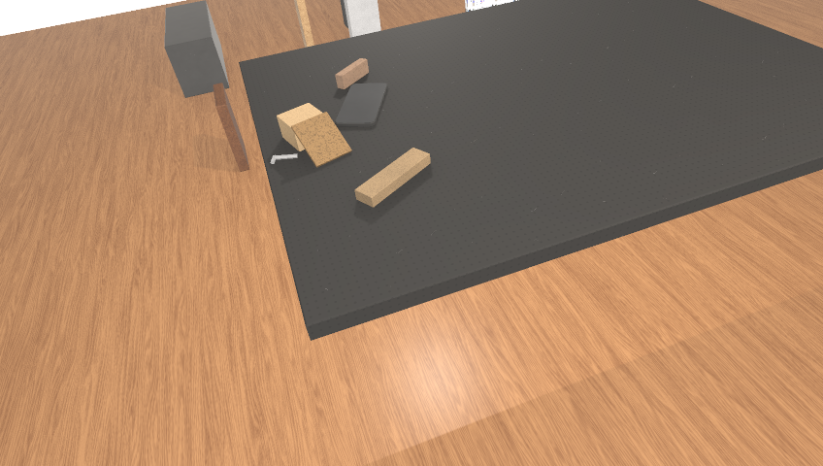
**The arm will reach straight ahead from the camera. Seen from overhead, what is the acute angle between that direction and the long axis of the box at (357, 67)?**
37 deg

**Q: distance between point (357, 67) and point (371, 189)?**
40.3 centimetres

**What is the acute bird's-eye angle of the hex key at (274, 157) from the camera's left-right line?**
1 deg

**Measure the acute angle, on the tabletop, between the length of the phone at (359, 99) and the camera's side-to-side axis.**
83 deg

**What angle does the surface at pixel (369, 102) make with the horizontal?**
0 deg

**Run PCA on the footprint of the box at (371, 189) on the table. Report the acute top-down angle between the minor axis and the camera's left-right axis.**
45 deg

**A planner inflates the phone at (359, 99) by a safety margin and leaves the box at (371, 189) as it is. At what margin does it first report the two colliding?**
12.7 centimetres

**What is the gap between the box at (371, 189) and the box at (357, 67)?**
28.9 centimetres

